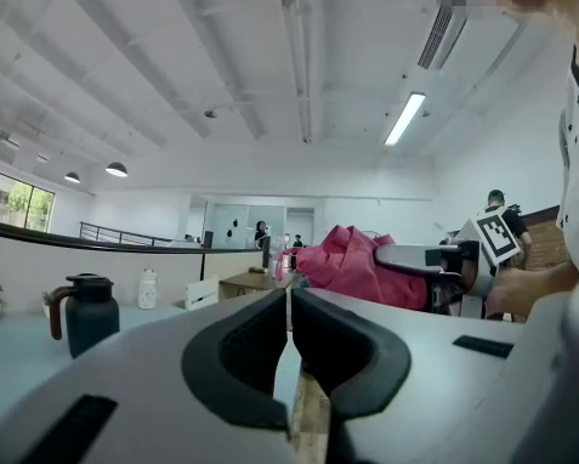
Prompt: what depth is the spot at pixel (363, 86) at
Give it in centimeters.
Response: 218.8 cm.

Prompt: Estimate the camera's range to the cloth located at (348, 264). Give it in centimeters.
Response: 20.8 cm.

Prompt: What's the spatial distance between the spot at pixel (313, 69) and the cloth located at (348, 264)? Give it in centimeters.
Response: 283.9 cm.

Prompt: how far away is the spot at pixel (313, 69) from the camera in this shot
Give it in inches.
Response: 75.3 in.

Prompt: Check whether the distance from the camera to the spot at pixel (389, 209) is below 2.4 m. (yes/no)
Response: No.

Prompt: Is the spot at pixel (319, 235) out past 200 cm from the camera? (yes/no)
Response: Yes.

